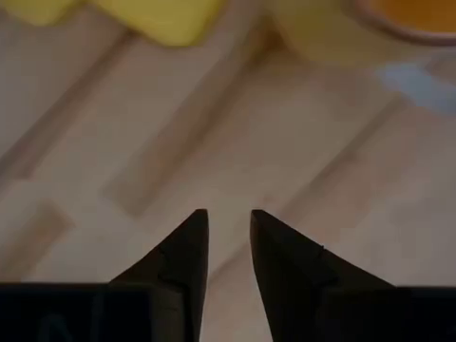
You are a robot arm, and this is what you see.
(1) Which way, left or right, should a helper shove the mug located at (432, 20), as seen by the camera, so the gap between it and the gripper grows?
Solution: right
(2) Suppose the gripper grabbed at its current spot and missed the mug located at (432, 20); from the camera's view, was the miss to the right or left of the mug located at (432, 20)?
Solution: left
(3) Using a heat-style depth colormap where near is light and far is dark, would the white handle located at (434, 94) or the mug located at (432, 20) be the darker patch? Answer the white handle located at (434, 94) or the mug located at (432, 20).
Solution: the white handle
